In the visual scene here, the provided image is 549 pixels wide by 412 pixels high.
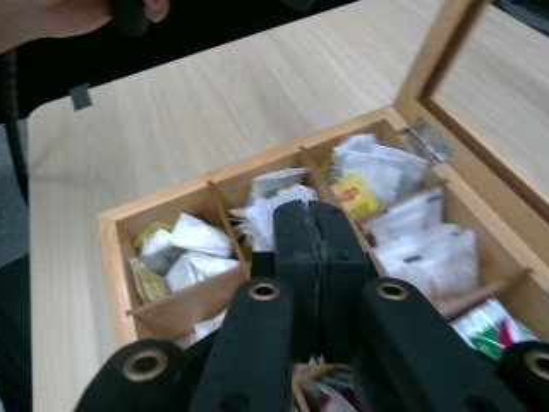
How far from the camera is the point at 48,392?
0.845 feet

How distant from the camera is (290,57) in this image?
1.509 feet

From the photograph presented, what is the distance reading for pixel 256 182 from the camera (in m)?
0.255

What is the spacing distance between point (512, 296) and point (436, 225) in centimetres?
5.8

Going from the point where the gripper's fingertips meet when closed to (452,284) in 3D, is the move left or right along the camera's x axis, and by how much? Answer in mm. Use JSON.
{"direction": "right", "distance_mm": 98}

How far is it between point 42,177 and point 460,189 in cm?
38.6

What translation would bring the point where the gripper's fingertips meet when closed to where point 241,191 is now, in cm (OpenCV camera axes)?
(-3.2, -1.7, 15.8)

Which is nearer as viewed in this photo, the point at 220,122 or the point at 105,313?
the point at 105,313

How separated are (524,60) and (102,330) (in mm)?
502

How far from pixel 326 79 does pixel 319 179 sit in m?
0.217

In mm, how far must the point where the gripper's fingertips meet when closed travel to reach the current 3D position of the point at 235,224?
157

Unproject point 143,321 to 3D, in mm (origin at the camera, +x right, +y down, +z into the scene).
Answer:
(-77, 68, 217)

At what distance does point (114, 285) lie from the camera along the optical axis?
0.219 metres

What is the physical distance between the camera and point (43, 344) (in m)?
0.278

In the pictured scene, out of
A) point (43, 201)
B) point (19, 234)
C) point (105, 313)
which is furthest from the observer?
point (19, 234)

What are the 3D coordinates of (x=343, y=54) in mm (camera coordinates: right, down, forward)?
(85, -185, 454)

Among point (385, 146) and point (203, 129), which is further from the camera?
point (203, 129)

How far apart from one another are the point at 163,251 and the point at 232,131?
179 millimetres

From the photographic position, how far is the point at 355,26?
0.486 metres

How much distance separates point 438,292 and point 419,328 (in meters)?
0.175

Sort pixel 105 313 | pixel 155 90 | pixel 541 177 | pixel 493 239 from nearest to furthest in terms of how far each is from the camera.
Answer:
pixel 493 239
pixel 105 313
pixel 541 177
pixel 155 90

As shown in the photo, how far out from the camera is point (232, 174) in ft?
0.847

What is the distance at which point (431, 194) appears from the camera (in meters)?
0.234

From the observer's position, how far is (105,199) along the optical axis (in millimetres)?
355

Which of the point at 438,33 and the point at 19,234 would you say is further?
the point at 19,234

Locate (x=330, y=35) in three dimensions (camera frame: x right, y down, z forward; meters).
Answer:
(0.072, -0.220, 0.480)

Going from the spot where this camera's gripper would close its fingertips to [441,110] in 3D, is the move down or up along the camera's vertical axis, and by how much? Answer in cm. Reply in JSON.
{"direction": "up", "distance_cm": 7.0}
